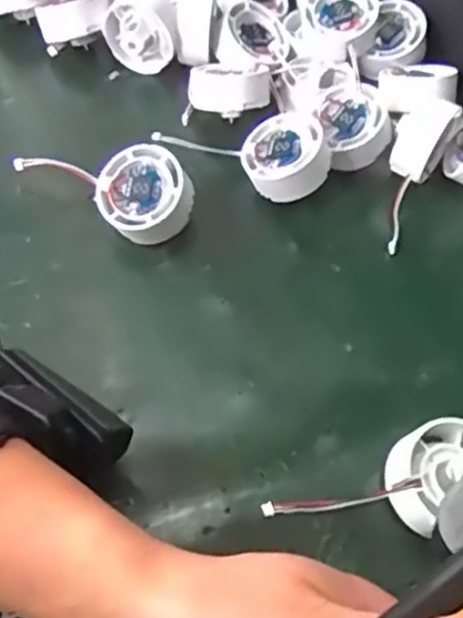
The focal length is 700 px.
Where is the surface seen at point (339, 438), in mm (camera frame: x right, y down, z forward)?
(56, 67, 360)

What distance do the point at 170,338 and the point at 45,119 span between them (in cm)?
22.2

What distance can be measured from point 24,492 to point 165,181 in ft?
0.72

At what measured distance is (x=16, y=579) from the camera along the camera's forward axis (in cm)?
25.6

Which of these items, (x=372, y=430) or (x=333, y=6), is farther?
(x=333, y=6)

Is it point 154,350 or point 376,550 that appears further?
point 154,350

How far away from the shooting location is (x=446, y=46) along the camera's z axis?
548 mm

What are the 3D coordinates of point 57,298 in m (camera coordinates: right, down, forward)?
(-0.102, -0.006, 0.411)

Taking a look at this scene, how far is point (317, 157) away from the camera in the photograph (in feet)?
1.44

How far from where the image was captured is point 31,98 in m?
0.52

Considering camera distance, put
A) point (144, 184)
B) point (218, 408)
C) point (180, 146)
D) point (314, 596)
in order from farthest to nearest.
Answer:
point (180, 146)
point (144, 184)
point (218, 408)
point (314, 596)

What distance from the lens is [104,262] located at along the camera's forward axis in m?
0.43

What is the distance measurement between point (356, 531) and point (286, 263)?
172mm

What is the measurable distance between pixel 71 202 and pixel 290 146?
0.14 meters

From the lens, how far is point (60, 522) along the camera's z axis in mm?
258

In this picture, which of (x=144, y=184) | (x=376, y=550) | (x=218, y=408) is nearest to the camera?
(x=376, y=550)

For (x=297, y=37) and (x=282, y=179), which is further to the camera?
(x=297, y=37)

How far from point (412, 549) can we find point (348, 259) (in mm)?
181

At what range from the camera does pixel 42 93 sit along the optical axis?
52.7 centimetres

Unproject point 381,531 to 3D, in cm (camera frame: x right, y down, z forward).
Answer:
(7.2, 10.7, 33.3)

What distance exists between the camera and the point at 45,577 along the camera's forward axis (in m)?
0.25

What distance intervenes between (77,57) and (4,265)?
0.686ft

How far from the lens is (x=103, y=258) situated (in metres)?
0.43
